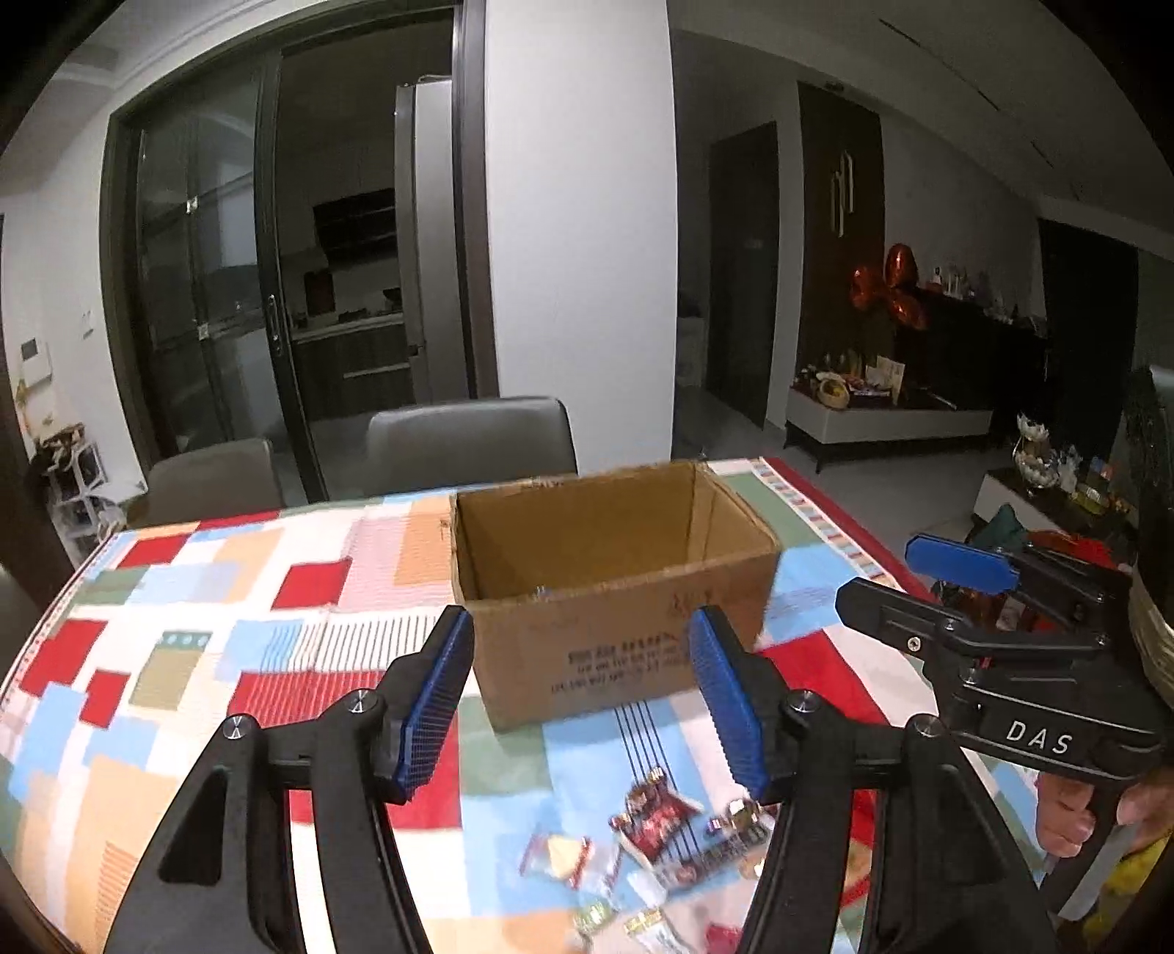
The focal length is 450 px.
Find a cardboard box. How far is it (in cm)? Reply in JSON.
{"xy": [569, 604], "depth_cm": 27.2}
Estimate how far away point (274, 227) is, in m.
1.035
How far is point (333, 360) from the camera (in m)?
2.931
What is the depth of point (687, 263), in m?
3.215
